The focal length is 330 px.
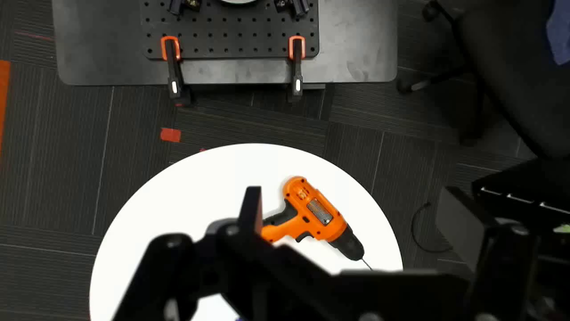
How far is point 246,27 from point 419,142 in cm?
101.0

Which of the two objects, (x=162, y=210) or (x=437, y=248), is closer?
(x=162, y=210)

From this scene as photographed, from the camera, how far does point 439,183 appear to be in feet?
4.598

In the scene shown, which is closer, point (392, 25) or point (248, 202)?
point (248, 202)

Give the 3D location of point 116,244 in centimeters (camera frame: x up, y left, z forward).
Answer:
(-14.8, 30.9, 59.1)

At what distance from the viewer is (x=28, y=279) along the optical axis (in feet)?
4.055

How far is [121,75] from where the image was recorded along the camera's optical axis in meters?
0.590

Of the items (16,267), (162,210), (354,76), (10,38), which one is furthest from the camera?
(16,267)

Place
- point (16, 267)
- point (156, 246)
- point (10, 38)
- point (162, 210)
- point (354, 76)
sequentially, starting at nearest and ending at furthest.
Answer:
point (156, 246)
point (162, 210)
point (354, 76)
point (10, 38)
point (16, 267)

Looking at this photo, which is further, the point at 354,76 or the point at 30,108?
the point at 30,108

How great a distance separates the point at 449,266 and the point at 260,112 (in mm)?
1065

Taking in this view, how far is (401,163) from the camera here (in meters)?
1.370

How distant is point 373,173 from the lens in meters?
1.360

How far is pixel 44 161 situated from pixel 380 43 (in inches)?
48.55

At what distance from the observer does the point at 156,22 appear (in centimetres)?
58.4

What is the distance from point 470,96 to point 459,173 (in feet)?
1.074

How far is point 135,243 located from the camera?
59.5cm

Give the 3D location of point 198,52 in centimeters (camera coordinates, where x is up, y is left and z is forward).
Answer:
(19.8, 16.1, 59.1)

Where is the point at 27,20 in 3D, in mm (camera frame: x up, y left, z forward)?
(498, 915, 1150)

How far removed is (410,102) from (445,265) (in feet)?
2.405

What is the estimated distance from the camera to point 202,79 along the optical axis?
0.602 meters

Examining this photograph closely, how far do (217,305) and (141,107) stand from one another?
86.8 cm

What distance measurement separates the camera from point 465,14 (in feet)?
2.882
